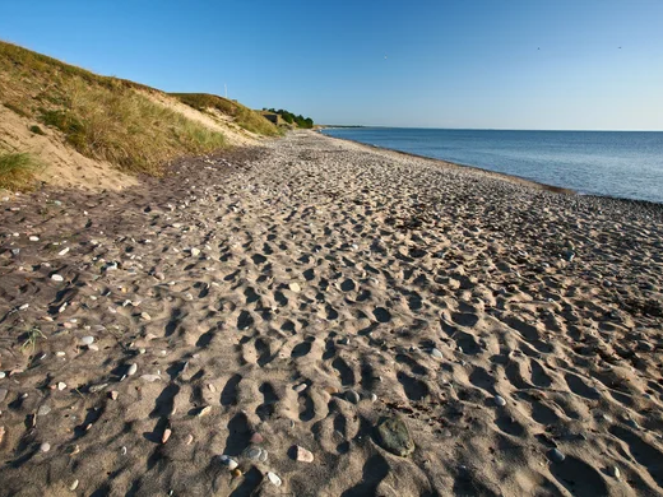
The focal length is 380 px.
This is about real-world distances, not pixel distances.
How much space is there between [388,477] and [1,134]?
10563 mm

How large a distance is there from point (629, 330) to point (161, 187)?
10.8 meters

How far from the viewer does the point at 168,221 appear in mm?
7845

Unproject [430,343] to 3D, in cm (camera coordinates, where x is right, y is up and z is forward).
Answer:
(119, -114, 452)

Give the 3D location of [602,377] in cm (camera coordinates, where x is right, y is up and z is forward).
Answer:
(297, -142, 410)

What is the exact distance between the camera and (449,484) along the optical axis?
2746 mm

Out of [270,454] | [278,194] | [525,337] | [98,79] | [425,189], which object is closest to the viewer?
[270,454]

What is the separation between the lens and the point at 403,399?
11.8ft

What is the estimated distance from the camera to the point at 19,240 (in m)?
5.62

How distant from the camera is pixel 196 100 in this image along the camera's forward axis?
4718 cm

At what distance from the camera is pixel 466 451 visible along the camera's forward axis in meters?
3.03

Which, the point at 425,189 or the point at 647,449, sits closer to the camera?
the point at 647,449

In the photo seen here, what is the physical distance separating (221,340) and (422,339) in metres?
2.37

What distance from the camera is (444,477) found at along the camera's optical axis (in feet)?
9.20

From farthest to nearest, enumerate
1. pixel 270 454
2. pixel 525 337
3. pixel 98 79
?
pixel 98 79 → pixel 525 337 → pixel 270 454

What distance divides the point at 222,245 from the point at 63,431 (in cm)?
433

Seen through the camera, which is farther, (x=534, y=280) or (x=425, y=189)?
(x=425, y=189)

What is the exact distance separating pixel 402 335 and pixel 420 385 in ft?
3.02

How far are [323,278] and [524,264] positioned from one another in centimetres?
413

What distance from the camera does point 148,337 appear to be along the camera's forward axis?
13.6 feet

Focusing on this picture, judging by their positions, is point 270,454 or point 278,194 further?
point 278,194

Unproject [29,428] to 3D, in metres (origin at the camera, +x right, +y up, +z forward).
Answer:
(-2.20, -1.32, 2.79)

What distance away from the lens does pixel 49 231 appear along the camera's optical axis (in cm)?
622
